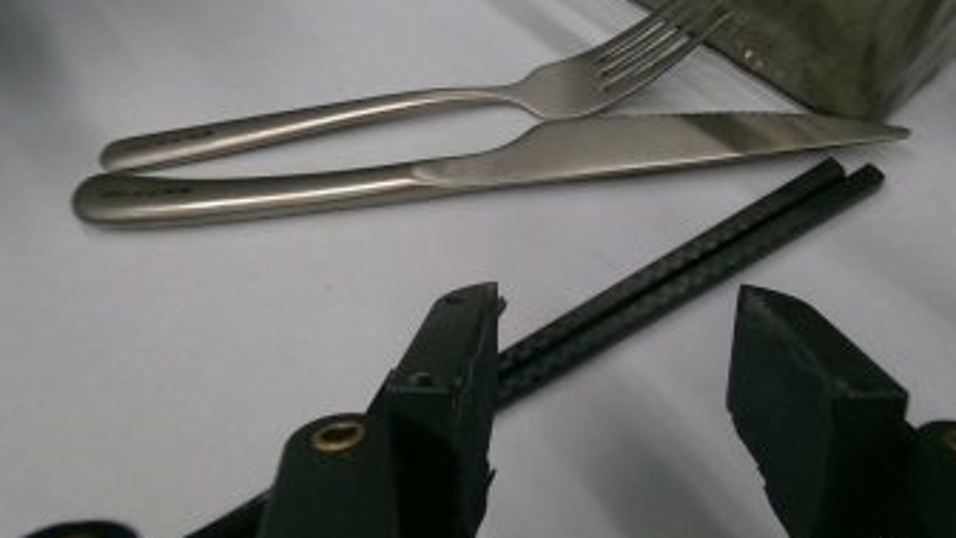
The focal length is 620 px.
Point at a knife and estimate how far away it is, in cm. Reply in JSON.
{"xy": [615, 146], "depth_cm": 16.4}
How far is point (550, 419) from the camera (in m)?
0.137
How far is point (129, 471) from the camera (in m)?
0.145
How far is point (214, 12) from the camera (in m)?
0.225
